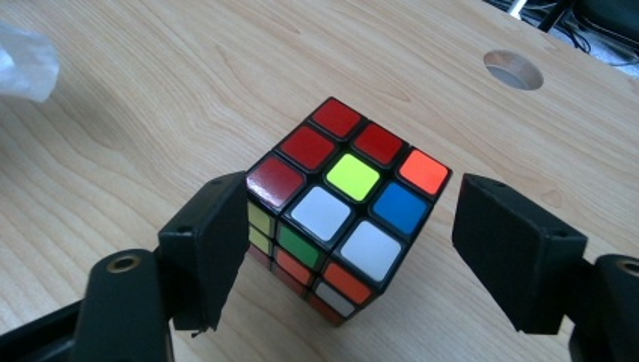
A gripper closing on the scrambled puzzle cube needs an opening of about 46 mm.
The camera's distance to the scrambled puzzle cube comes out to 89 mm.
